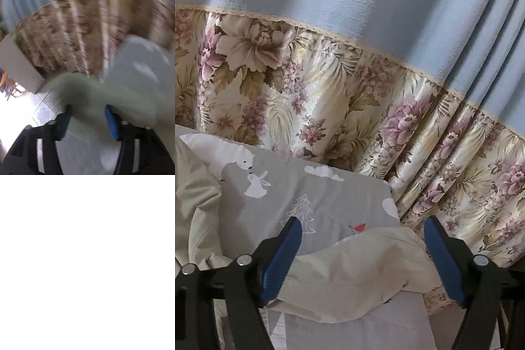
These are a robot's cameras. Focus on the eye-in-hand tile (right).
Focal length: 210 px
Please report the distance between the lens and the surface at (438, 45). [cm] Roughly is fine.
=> 30
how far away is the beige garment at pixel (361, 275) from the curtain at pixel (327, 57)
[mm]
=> 336
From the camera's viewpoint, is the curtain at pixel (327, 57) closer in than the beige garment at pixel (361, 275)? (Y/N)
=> N
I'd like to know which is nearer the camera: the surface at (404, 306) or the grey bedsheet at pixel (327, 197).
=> surface at (404, 306)
